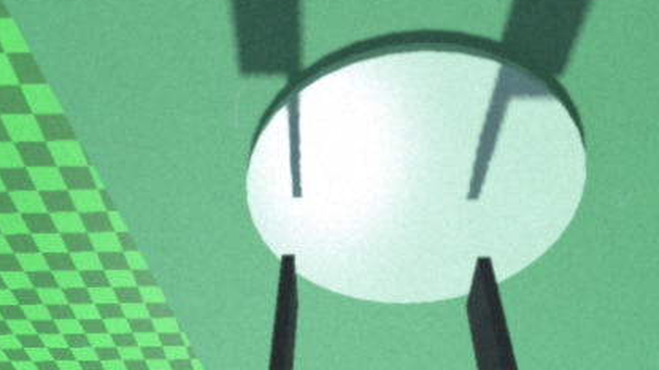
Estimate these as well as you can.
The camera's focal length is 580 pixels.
Would you say the point at x=310, y=50 is behind the point at x=53, y=189, depth-wise, from the camera's view? True or false?
False.
Distance of the point at x=578, y=142 from the lens, in cm? Reply in plain English.
13.9 cm from the camera.
Distance of the point at x=11, y=297 from the lens, in cm? Reply in plain English.
It's roughly 19.5 cm from the lens.
Verify: the coaster seen at x=415, y=172 has smaller depth from the camera than the point at x=461, y=11. True or false?
False.
Could you estimate how far the point at x=608, y=248 is from the camera, in cm? Reply in plain English.
It's about 16.9 cm away.
Along the viewing direction, how far away is the point at x=628, y=226, in cm? Reply in plain English.
Close to 16.3 cm.
Distance between the coaster seen at x=415, y=172 and the point at x=53, y=189 please
Give it in cm. Reply in plain English.
The distance is about 9.9 cm.
